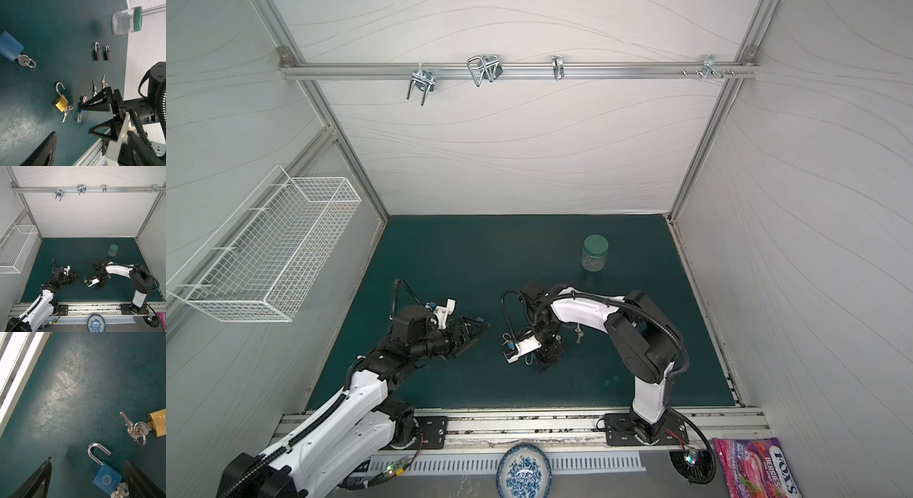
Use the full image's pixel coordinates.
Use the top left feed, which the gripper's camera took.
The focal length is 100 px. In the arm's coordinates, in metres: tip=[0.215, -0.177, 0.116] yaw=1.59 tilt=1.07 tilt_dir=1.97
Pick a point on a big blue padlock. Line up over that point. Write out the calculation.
Big blue padlock: at (6, 46)
Going straight down, the gripper lands at: (28, 112)
Offset right in the image ≈ -0.022 m
Offset up in the image ≈ 0.086 m
Image right, in the arm's axes = (cos(yaw), sin(yaw)) = (cos(1.59), sin(1.59)) = (-0.019, 1.000)
Image up, in the arm's axes = (-sin(yaw), cos(yaw)) = (-1.000, -0.019)
Move = offset right × image right + offset up × image up = -0.022 × (-0.019, 1.000) + 0.086 × (-1.000, -0.019) = (-0.086, -0.024) m
Target = tip + move = (0.215, -0.177) + (-0.086, -0.024) = (0.129, -0.201) m
Length of the move = √((-0.086)² + (-0.024)²) = 0.089 m
Lined up already (within 0.02 m)? 0.089 ≥ 0.02, so no
